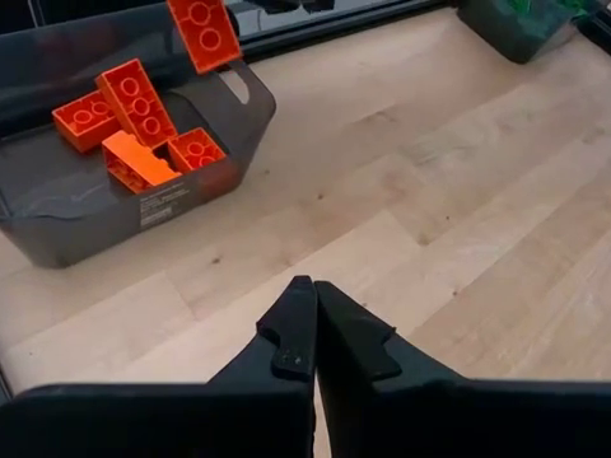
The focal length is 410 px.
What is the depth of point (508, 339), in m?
0.334
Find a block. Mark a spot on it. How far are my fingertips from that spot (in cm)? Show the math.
Where the fingertips would meet: pixel (311, 305), depth ≈ 11.0 cm
Block: pixel (124, 83), depth ≈ 31.4 cm
Ahead = object depth - fingertip depth = 31.4 - 11.0 = 20.4 cm
Right of the fingertips ≈ -12.5 cm
Down from the fingertips ≈ -13.4 cm
Total distance = √(ahead² + right² + down²) = √(20.4² + (-12.5)² + (-13.4)²) = 27.4 cm
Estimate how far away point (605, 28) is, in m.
0.627
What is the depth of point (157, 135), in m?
0.334
